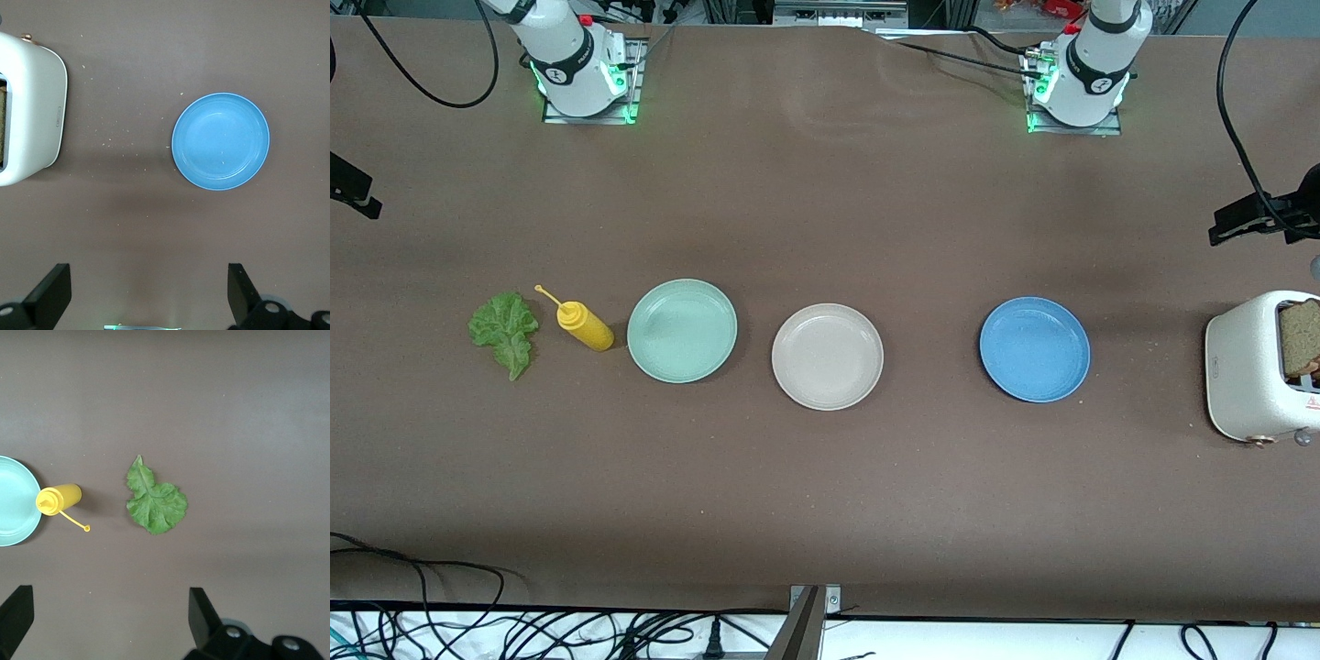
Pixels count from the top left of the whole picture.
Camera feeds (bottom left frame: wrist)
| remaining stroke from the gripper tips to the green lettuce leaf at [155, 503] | 16 in. |
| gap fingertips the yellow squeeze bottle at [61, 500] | 12 in. |
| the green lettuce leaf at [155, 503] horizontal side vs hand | Right. |
